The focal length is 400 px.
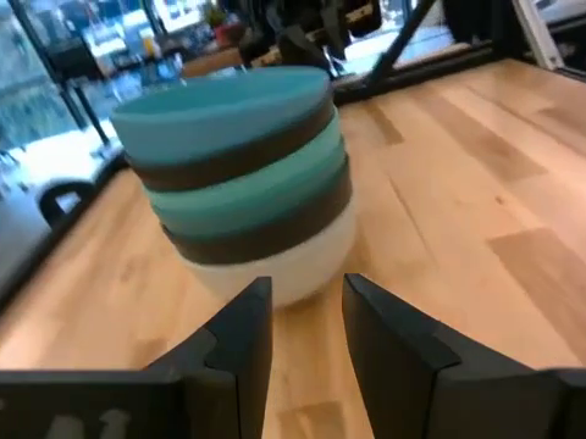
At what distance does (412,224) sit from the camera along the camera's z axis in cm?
36.5

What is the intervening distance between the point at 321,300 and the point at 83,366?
0.20 metres

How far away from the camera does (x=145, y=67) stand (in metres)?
4.46

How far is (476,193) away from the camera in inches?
14.92

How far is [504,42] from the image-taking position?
679 mm

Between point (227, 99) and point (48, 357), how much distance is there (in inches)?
10.86

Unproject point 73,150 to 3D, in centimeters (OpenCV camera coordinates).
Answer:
(-274.9, -86.6, 478.7)

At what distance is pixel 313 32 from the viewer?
505 millimetres

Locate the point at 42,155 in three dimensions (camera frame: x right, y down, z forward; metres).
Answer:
(-3.240, -0.829, 4.894)

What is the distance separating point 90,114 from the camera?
4.61 meters

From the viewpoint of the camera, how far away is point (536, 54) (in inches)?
24.36

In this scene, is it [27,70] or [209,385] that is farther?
[27,70]

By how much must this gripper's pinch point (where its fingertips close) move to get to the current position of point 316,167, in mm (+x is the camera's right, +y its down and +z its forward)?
(11, -51, 130)

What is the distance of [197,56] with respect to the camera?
2.06 m

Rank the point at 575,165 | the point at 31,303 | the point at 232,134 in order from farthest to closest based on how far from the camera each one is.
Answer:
the point at 31,303 > the point at 575,165 > the point at 232,134

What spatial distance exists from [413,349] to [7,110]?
5.69m

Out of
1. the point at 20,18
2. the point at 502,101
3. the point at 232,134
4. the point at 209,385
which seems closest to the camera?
the point at 209,385

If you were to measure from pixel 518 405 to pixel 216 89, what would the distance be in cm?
31.8

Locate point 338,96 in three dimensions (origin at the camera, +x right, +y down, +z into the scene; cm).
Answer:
(7.9, -21.6, 70.3)

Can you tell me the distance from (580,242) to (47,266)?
559 mm

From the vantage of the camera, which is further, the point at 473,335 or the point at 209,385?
the point at 473,335

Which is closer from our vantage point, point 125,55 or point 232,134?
point 232,134

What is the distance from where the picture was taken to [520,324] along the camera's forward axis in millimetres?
250

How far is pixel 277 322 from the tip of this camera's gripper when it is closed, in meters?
0.20

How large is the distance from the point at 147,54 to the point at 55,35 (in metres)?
0.98

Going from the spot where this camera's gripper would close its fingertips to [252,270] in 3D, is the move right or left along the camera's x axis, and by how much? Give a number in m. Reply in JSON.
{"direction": "left", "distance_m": 0.030}

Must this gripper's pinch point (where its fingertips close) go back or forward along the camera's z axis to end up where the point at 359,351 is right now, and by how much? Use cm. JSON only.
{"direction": "back", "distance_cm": 1.8}
